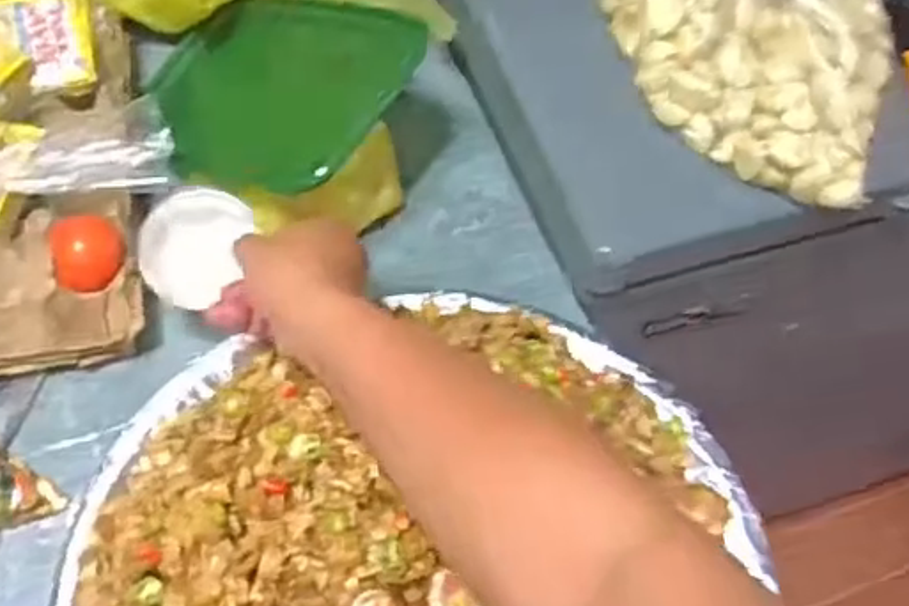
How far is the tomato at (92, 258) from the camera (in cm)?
60.0
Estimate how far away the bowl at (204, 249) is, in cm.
59.0
